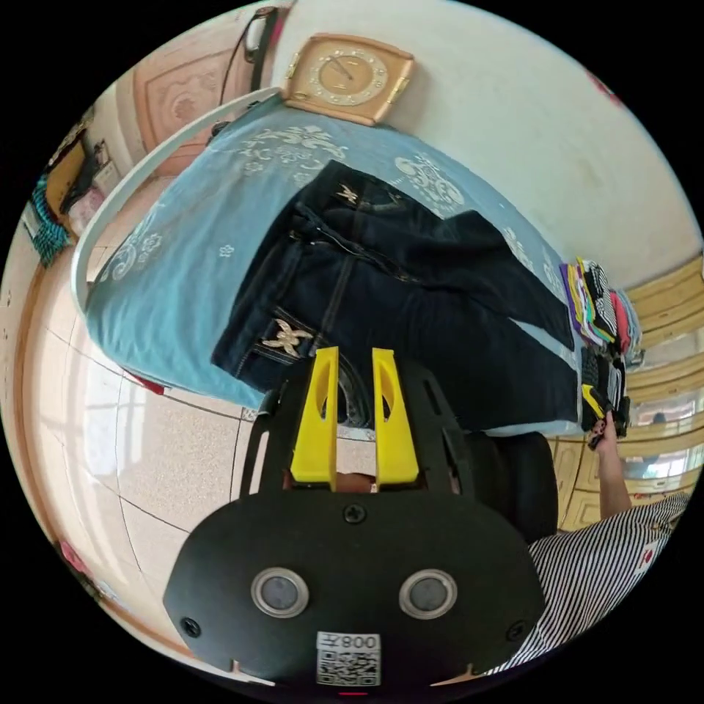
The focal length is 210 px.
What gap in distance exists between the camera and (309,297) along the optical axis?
0.244m

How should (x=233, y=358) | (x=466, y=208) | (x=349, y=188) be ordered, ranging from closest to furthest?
(x=233, y=358) → (x=349, y=188) → (x=466, y=208)

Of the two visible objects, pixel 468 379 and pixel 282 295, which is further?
pixel 468 379

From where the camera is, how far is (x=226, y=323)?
224mm

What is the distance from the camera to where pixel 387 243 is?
29.3 centimetres

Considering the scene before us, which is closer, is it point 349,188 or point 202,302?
point 202,302

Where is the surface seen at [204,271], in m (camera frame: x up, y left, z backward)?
(0.117, 0.206, -0.222)

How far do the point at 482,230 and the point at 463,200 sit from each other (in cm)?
21.9

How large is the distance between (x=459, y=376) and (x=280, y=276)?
0.302 metres

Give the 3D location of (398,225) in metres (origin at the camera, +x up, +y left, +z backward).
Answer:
(0.238, -0.077, -0.325)

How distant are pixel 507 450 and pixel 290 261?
62.4 centimetres

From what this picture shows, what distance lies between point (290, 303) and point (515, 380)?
45.2cm

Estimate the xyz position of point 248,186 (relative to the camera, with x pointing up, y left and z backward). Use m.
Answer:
(0.305, 0.191, -0.263)

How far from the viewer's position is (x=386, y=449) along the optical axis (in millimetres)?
69

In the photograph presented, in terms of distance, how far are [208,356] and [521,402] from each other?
0.567 m

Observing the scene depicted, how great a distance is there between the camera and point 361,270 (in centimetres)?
27.2

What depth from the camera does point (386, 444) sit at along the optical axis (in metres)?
0.071

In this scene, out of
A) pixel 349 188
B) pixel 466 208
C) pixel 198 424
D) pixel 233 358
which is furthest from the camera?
pixel 198 424

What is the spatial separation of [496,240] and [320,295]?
439 mm

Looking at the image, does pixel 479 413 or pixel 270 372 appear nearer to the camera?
pixel 270 372

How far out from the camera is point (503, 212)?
0.545m

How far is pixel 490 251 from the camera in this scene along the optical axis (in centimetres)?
38.6

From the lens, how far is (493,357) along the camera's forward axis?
0.351m
